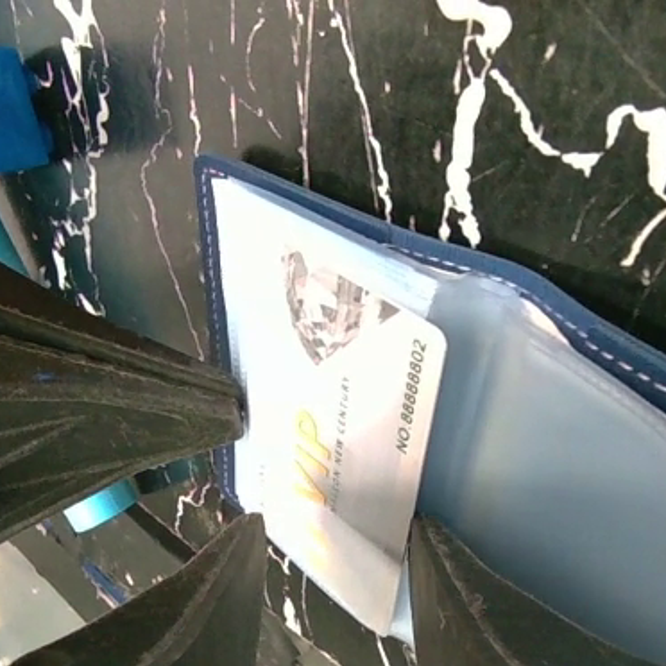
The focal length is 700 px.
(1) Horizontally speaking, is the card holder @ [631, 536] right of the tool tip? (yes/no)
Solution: yes
